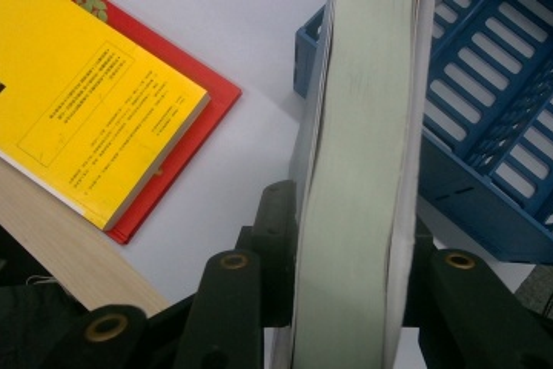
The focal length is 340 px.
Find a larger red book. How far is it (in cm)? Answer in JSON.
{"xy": [225, 93], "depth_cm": 31.0}
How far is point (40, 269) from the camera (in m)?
0.373
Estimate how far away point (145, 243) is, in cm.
30.1
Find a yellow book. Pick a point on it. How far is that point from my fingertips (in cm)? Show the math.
Where the fingertips would meet: pixel (323, 204), depth ≈ 11.2 cm
Yellow book: pixel (86, 109), depth ≈ 28.7 cm
Forward = object depth - fingertip depth = 28.7 - 11.2 = 17.5 cm
Right of the fingertips ≈ -19.1 cm
Down from the fingertips ≈ -7.1 cm
Straight-line distance = √(forward² + right² + down²) = √(17.5² + (-19.1)² + (-7.1)²) = 26.9 cm
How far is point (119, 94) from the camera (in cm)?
28.9
